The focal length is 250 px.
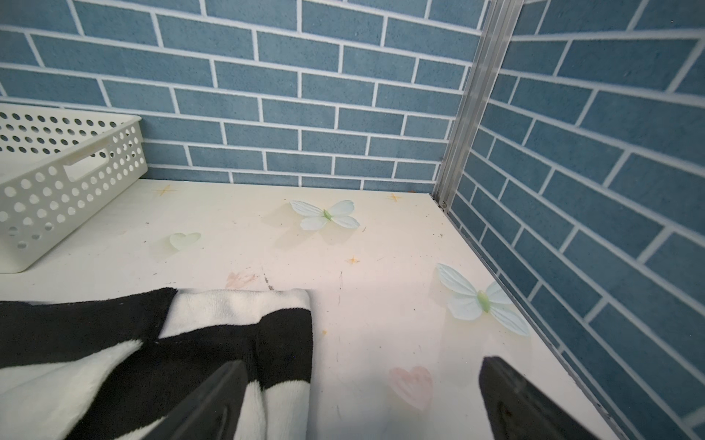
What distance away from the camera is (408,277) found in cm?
31.2

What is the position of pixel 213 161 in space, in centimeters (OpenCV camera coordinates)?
(-25.5, -10.9, 44.6)

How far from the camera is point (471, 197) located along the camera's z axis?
47.3cm

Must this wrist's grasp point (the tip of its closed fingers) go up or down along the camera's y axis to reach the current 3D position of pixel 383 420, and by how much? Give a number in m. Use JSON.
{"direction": "down", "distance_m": 0.086}

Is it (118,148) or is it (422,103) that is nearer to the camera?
(118,148)

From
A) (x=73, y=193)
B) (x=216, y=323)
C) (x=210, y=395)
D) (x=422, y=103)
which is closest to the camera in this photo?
(x=210, y=395)

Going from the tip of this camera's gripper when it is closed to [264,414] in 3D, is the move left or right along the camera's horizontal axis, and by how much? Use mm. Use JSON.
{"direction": "left", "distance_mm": 66}

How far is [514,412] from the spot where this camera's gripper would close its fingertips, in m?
0.05

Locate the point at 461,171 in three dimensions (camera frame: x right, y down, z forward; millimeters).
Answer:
(217, -102, 500)

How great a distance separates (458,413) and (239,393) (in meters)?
0.18

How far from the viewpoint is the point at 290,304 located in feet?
0.81

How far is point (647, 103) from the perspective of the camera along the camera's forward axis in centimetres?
22.7

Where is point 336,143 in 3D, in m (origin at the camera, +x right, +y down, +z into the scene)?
(-0.034, -0.143, 0.461)

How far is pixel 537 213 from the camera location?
1.116 feet

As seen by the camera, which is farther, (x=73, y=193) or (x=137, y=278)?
(x=73, y=193)

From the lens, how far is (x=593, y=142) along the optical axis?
0.887 feet

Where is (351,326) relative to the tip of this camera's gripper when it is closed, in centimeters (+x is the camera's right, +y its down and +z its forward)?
(-0.4, 4.3, 15.0)

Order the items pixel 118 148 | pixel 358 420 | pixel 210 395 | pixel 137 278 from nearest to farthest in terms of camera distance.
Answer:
pixel 210 395, pixel 358 420, pixel 137 278, pixel 118 148

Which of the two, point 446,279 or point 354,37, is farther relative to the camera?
point 354,37

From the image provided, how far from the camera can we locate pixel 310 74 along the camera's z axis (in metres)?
0.40

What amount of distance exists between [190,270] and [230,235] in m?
0.07

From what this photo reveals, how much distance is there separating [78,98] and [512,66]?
65.6cm

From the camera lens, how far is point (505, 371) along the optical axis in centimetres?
8.2

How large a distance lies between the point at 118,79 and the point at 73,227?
21.9cm

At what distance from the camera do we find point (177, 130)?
412 millimetres

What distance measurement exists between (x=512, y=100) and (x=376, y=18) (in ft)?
0.78

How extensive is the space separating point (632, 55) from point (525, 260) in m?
0.24
